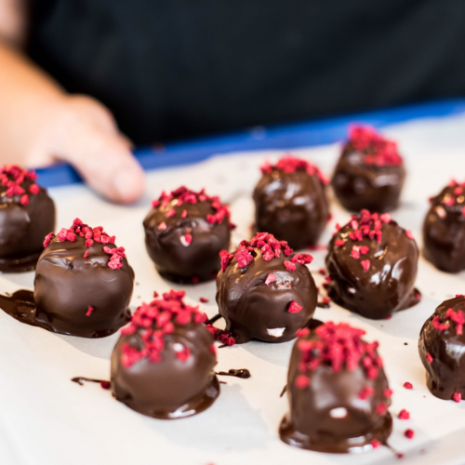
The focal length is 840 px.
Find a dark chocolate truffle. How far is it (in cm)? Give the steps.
Position in the image: (336, 391)
Endpoints: (330, 322), (340, 452)
Size in the image = sqrt((340 - 330)^2 + (452 - 322)^2) = 130 px
Actual size ≈ 4.1 cm
Depth = focal length * actual size / size in the image = 840 * 4.1 / 130 = 26.5 cm
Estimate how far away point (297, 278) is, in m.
0.302
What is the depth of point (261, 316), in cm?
30.2
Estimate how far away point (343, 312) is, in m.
0.333
